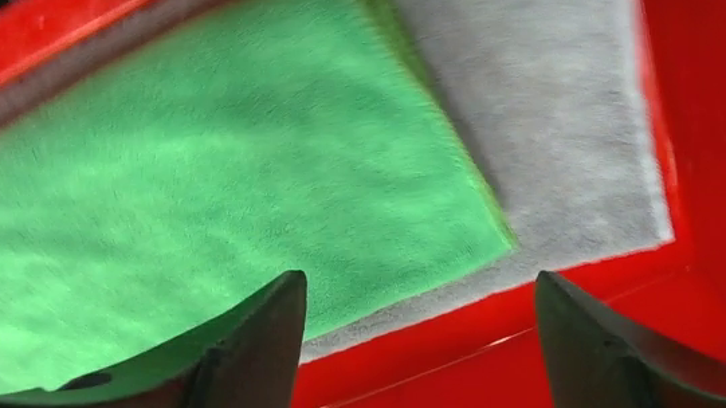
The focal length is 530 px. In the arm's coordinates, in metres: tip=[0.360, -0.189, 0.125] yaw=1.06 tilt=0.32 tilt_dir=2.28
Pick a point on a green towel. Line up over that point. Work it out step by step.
Green towel: pixel (275, 138)
Where the gripper would land: (400, 169)
Gap right in the image ≈ -0.046 m
Gap up in the image ≈ 0.016 m
Image right, in the arm's axes = (cos(yaw), sin(yaw)) = (cos(1.06), sin(1.06)) = (0.489, 0.872)
Image up, in the arm's axes = (-sin(yaw), cos(yaw)) = (-0.872, 0.489)
Move = gap right × image right + gap up × image up = -0.046 × (0.489, 0.872) + 0.016 × (-0.872, 0.489) = (-0.036, -0.032) m
Goal = tip + move = (0.360, -0.189) + (-0.036, -0.032) = (0.324, -0.221) m
Length of the move = √((-0.036)² + (-0.032)²) = 0.048 m
Lined up to begin with (within 0.02 m)? 0.048 ≥ 0.02, so no
